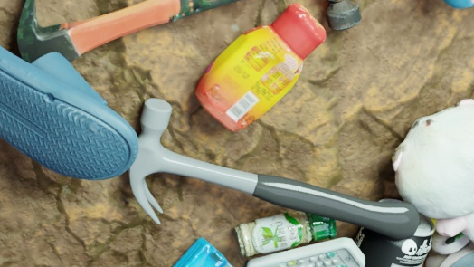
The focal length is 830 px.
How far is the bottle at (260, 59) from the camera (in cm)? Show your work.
Edges: (209, 113), (313, 16)
Physical size ≈ 13.7 cm
Size in the image = √((313 - 209)² + (113 - 16)²) = 142 px
Distance from the camera = focal length · physical size / size in the image = 830 · 13.7 / 142 = 80.1 cm
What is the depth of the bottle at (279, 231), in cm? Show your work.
Edges: (238, 245), (335, 221)
Physical size ≈ 11.1 cm
Size in the image = √((335 - 238)² + (245 - 221)²) = 100 px
Distance from the camera = focal length · physical size / size in the image = 830 · 11.1 / 100 = 92.1 cm
